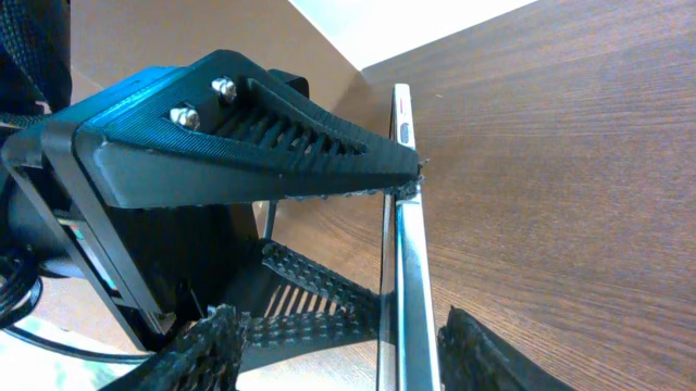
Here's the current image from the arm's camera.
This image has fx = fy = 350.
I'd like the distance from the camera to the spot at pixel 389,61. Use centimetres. Approximately 79.3 centimetres.
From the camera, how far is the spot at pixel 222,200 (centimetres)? Its depth is about 8.7 centimetres.
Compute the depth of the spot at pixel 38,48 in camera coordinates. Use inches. Approximately 5.4 inches.
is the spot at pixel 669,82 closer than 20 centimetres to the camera nope
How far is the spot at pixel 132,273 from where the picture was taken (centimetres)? Roughly 10.3 centimetres.
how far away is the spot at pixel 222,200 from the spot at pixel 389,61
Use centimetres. About 77.9 centimetres, straight-line.
